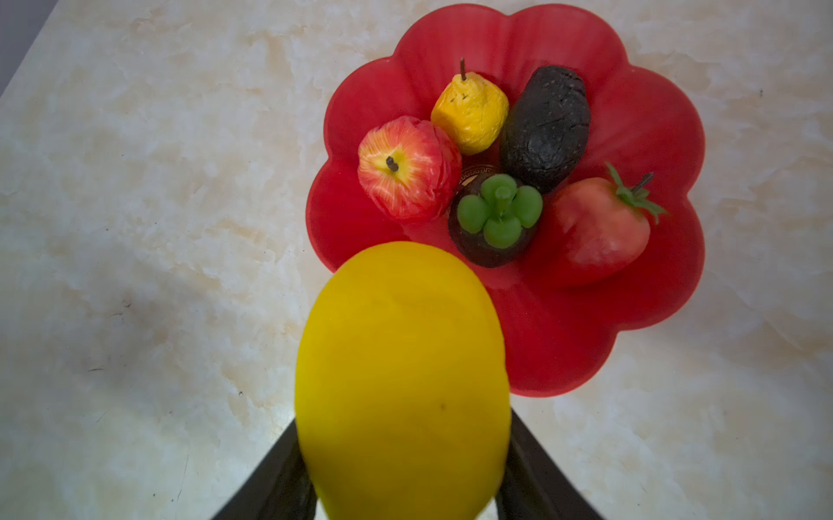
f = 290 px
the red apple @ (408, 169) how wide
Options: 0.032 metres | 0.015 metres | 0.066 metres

0.066 metres

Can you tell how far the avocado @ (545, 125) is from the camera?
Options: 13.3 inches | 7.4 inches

7.4 inches

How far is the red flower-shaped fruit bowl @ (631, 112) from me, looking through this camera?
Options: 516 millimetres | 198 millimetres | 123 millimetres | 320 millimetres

198 millimetres

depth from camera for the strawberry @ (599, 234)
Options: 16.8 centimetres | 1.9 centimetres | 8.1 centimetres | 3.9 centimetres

16.8 centimetres

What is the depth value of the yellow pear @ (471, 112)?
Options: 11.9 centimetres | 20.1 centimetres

20.1 centimetres

